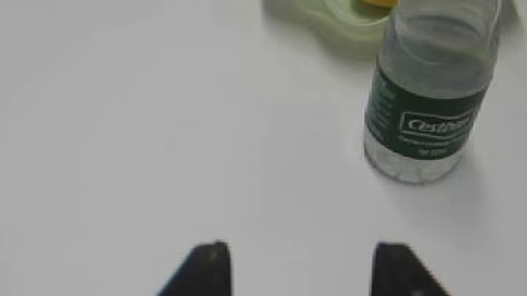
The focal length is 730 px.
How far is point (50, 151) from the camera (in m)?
0.438
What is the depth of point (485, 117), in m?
0.485
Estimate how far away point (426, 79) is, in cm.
37.9
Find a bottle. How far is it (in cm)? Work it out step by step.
Position in the image: (441, 41)
Endpoints: (388, 26), (495, 57)
Span in pixels = √((495 − 388)² + (57 − 26)²) = 111 px
Real span ≈ 5.6 cm
Depth = focal length × real span / span in pixels = 730 × 5.6 / 111 = 36.8 cm
